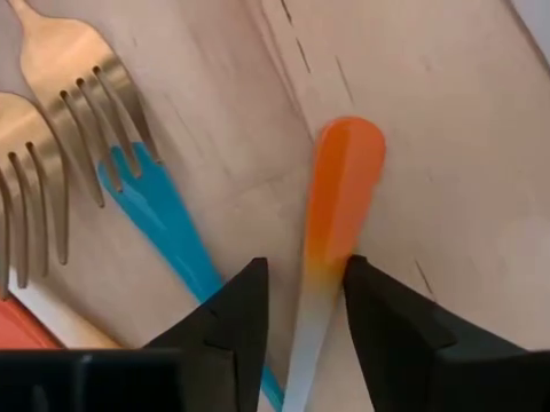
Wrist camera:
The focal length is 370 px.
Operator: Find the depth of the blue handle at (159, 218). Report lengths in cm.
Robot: 10.9 cm
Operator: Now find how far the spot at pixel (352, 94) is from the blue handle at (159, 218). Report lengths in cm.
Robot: 6.8 cm
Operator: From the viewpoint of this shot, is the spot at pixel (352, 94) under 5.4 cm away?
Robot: No
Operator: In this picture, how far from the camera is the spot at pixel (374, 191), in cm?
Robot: 11.0 cm
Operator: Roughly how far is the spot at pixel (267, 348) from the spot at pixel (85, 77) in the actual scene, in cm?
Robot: 9.7 cm
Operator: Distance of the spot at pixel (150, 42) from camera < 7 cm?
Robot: No
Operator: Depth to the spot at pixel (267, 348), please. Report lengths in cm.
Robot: 11.0 cm
